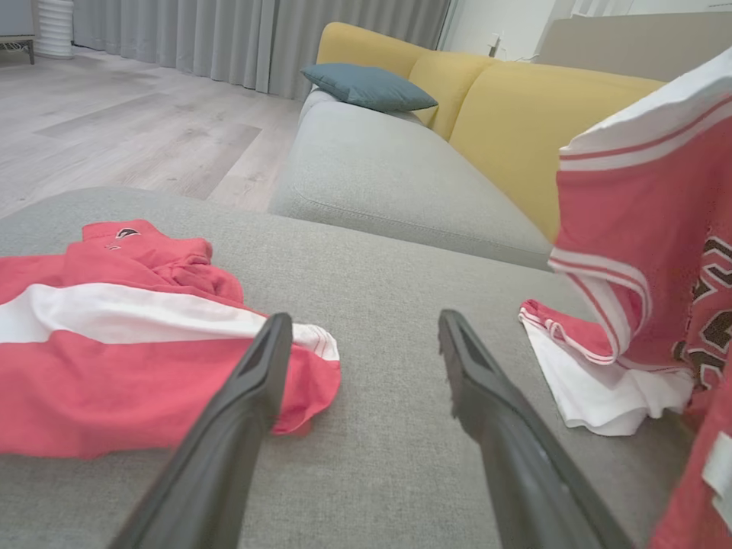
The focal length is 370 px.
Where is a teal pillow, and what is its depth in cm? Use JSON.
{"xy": [367, 86], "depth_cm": 155.0}
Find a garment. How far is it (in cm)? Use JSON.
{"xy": [62, 357], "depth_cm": 16.3}
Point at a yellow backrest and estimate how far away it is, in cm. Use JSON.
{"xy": [534, 104], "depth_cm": 99.6}
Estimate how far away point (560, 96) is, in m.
0.91
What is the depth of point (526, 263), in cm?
70.0
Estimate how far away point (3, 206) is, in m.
0.93
